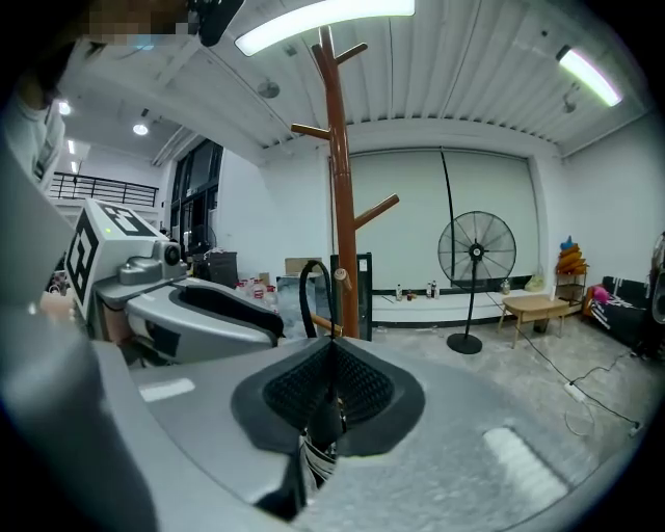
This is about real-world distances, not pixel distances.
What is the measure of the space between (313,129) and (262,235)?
244.7 centimetres

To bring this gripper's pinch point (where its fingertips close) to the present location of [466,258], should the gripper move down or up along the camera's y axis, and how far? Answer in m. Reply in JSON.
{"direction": "up", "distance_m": 0.093}

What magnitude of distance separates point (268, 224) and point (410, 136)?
7.978 feet

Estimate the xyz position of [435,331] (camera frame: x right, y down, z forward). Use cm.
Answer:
(130.2, 88.9, 169.9)

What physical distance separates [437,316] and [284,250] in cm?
233.5

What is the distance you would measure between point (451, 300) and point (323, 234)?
194.1 centimetres

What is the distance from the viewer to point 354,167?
6.852ft

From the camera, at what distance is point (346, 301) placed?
0.28m

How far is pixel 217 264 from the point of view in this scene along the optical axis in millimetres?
1915

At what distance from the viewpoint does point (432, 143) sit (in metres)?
1.67

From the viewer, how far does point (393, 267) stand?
2.06 metres

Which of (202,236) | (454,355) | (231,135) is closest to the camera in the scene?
(454,355)

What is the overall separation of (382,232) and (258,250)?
1.97 m

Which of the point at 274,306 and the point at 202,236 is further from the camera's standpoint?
the point at 202,236

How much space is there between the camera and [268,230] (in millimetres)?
2374

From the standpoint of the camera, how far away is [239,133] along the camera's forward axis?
5.389ft

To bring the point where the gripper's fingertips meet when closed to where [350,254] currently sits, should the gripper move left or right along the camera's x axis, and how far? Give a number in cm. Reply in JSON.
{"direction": "right", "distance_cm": 3.7}

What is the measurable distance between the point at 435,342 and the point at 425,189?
1.93m

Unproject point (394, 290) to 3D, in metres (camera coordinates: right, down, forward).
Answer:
(0.841, 0.391, 2.074)

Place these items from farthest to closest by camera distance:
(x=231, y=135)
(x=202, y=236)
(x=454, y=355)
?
(x=202, y=236) → (x=231, y=135) → (x=454, y=355)

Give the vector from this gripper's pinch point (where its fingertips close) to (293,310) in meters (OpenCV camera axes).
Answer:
(-0.447, 0.495, 1.615)

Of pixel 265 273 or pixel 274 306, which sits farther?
pixel 265 273

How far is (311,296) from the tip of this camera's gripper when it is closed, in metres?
1.61

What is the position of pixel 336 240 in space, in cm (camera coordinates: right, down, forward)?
(3.9, -31.3, 225.3)

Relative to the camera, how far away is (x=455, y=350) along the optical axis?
1.25 meters

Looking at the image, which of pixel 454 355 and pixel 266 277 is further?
pixel 266 277

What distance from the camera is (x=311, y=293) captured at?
65.58 inches
